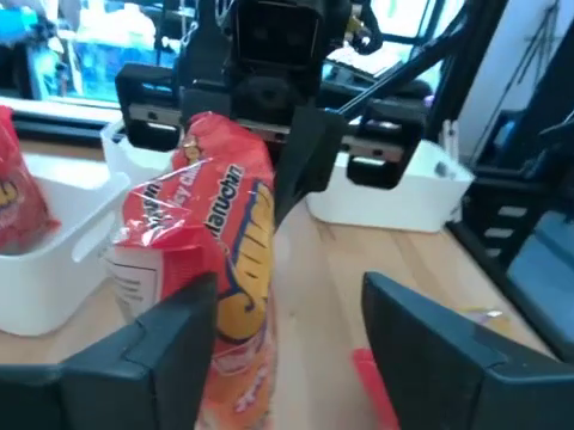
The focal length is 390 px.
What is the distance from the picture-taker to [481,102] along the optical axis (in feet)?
10.333

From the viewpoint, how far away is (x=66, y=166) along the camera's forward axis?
1.616 ft

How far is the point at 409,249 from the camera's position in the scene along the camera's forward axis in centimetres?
48.6

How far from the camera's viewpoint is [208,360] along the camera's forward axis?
9.1 centimetres

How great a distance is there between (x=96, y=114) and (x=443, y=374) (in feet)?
2.237

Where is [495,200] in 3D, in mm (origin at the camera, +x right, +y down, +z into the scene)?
(343, -25, 670)

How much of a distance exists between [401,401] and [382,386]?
234mm

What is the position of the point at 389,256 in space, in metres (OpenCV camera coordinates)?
(0.118, 0.048, 0.463)

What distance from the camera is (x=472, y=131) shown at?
3.234m

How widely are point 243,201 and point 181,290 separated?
2.05 inches

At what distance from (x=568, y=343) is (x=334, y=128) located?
33.5 centimetres

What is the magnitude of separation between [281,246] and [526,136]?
2696 mm

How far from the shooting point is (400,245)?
1.597 ft

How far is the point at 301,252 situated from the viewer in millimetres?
431

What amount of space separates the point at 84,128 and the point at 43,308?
392 millimetres

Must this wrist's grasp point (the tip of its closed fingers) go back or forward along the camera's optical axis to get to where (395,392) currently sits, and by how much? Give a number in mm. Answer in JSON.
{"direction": "back", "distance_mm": 22}

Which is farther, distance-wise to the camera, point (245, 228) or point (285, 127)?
point (285, 127)

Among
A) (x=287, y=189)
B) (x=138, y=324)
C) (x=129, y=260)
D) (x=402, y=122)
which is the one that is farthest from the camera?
(x=402, y=122)

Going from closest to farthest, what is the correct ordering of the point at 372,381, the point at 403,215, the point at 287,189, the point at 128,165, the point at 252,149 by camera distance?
the point at 252,149 → the point at 287,189 → the point at 372,381 → the point at 128,165 → the point at 403,215

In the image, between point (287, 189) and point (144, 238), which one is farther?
point (287, 189)

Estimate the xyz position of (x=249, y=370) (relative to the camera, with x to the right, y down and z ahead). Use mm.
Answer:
(-12, 48, 119)

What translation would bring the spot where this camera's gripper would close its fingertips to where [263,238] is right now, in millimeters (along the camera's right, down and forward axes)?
(-9, -12, 28)

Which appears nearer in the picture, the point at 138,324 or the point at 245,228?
the point at 138,324

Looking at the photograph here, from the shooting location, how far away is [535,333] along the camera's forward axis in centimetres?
39.4

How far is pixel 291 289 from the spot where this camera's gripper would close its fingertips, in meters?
0.271

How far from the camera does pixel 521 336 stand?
38.6 centimetres

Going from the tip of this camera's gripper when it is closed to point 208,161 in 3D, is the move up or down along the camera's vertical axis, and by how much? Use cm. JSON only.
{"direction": "up", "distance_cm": 4.0}
